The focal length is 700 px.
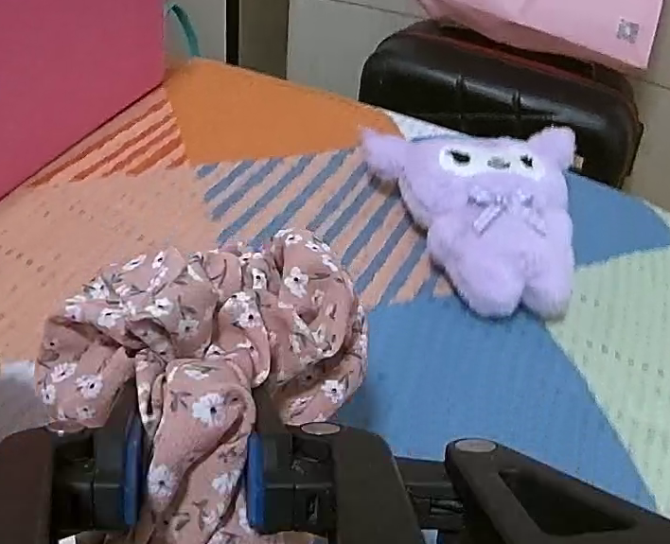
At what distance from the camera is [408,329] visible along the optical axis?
27.1 cm

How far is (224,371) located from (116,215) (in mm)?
199

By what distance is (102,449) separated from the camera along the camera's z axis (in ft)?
0.319

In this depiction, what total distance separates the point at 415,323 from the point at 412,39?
69.6cm

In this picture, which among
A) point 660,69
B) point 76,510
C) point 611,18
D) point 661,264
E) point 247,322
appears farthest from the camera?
point 660,69

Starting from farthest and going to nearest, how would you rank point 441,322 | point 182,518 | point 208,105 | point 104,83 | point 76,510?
point 208,105 → point 104,83 → point 441,322 → point 182,518 → point 76,510

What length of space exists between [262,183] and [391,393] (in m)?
0.140

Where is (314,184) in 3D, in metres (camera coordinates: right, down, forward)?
(-0.010, -0.043, 0.346)

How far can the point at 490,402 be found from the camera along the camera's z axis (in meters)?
0.246

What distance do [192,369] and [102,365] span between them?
0.062 feet

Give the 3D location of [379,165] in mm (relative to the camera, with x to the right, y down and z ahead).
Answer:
(22, -49, 328)

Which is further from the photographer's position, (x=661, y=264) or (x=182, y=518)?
(x=661, y=264)

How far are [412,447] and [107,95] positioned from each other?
0.255 metres

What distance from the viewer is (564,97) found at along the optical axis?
80.6 cm

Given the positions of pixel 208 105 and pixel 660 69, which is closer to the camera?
pixel 208 105

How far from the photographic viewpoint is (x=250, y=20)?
4.026ft

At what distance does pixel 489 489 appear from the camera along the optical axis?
0.087m

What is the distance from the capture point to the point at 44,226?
294mm

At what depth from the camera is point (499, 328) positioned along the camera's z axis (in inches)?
10.91

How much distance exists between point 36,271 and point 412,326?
153mm

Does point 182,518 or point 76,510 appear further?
point 182,518

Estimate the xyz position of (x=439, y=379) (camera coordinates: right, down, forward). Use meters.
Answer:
(0.039, 0.039, 0.253)

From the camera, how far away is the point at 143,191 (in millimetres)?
324
